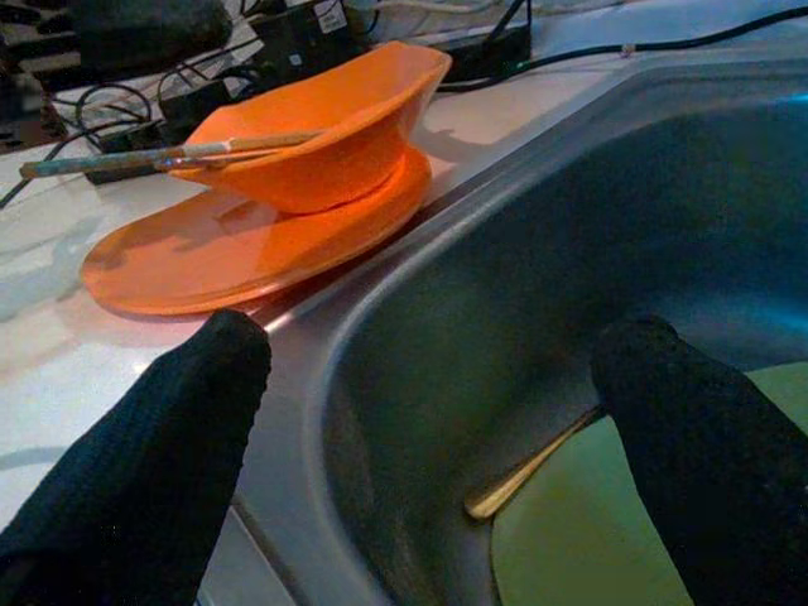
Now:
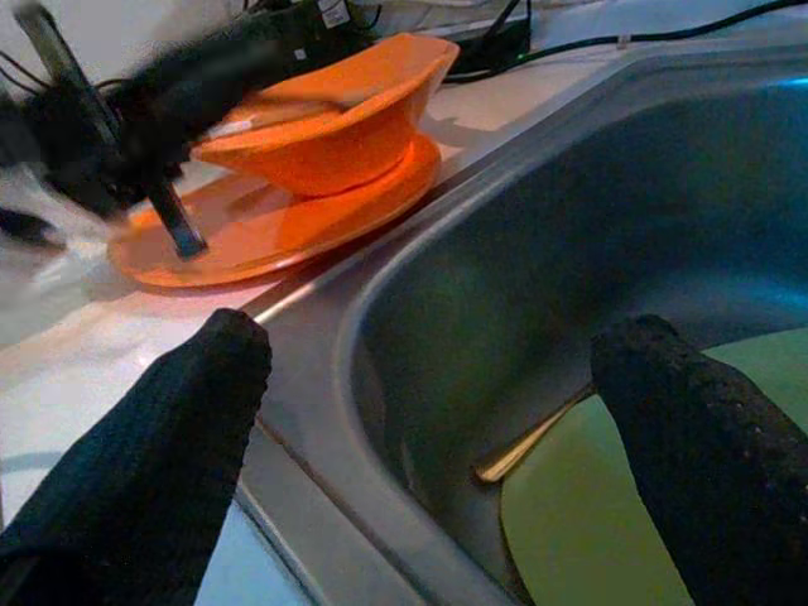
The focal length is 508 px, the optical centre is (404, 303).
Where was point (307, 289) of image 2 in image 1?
[284, 319]
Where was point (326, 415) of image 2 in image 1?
[293, 473]
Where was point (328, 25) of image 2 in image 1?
[325, 30]
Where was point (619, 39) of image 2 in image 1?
[623, 48]
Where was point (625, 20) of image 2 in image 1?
[631, 27]
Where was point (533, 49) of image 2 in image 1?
[533, 57]
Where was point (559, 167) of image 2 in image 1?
[560, 184]
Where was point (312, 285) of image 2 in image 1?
[290, 315]
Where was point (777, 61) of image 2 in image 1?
[791, 73]
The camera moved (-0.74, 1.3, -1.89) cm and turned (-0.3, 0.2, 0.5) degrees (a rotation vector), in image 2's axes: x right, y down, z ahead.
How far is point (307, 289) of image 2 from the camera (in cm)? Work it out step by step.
Same point in image 1: (284, 319)
Lens distortion: small
Without the rotation = (284, 319) rotated by (0.3, -0.2, -0.5) degrees = (282, 317)
Disparity in y = 317 − 289 = 28 px
Pixels from centre = 317 − 303 = 14 px
Depth = (focal length × move down − pixels from centre × move ahead) ÷ disparity = (508 × 1.3 − 14 × (-1.89)) ÷ 28 = (660.4 − (-26.46)) ÷ 28 = 686.86 ÷ 28 = 24.5 cm
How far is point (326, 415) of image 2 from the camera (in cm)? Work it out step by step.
Same point in image 1: (293, 473)
Lens distortion: small
Without the rotation = (293, 473) rotated by (0.3, -0.2, -0.5) degrees = (293, 471)
Disparity in y = 471 − 415 = 56 px
Pixels from centre = 471 − 303 = 168 px
Depth = (focal length × move down − pixels from centre × move ahead) ÷ disparity = (508 × 1.3 − 168 × (-1.89)) ÷ 56 = (660.4 − (-317.52)) ÷ 56 = 977.92 ÷ 56 = 17.5 cm
